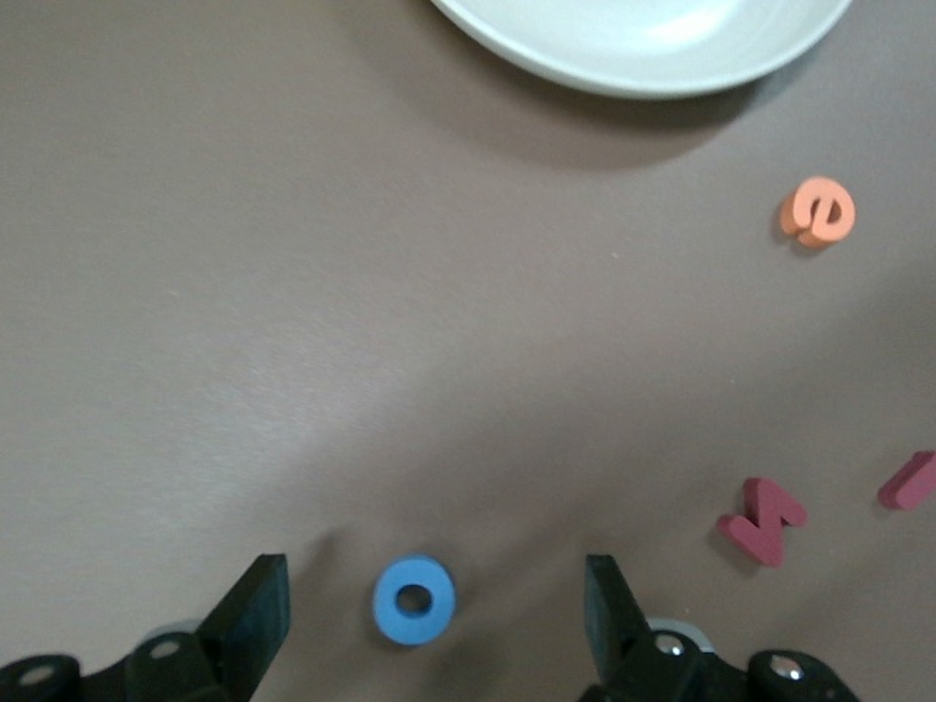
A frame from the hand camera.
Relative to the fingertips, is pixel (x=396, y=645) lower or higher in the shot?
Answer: Lower.
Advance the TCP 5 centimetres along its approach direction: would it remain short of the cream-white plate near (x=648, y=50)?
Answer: Yes.
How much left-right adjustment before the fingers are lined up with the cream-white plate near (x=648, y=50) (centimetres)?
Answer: Right: 7.8 centimetres.
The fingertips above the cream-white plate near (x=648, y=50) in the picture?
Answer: No.
